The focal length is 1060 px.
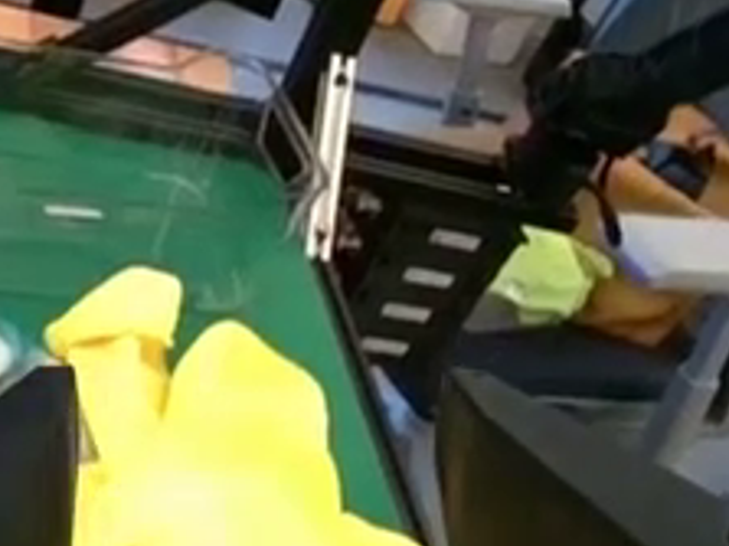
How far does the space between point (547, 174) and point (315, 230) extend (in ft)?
0.81

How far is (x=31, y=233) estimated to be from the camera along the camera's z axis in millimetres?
650

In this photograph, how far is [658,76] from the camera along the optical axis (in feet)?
2.84

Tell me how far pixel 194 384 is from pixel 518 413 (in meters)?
0.45

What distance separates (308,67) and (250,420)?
0.34m

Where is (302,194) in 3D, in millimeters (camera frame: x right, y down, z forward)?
(-48, -58, 791)

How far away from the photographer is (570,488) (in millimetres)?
83

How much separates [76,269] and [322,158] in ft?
0.72

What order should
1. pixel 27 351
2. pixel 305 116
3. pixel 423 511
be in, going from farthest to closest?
pixel 305 116 → pixel 423 511 → pixel 27 351

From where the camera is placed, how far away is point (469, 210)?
3.004ft

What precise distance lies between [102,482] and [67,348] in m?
0.10

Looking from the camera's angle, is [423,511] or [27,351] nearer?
[27,351]

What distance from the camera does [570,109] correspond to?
0.90 m

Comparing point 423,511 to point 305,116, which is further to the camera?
point 305,116

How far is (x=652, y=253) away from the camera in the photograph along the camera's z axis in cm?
112.0

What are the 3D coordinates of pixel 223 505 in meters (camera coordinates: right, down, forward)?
(-0.062, 0.100, 0.460)

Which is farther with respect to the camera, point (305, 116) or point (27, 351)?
point (305, 116)

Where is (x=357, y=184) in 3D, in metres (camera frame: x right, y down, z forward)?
(-0.009, -0.072, 0.880)

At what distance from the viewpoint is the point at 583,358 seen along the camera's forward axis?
1367 millimetres

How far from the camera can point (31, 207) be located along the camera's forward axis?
66.7 centimetres

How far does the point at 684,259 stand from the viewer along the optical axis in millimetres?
1142

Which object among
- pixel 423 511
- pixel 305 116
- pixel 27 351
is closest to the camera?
pixel 27 351

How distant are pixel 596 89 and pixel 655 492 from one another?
82.7cm
